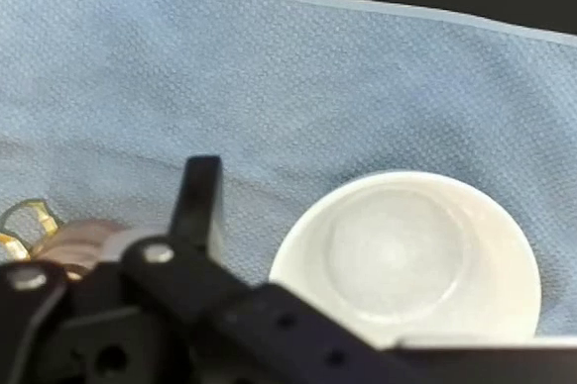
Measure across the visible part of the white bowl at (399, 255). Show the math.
True size ≈ 15.2 cm
Opposite edges: (272, 264), (533, 252)
Apparent size = √((533 − 272)² + (264 − 252)²) = 261 px
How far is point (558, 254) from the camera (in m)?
0.492
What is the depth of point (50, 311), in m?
0.102
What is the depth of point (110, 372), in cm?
11.5
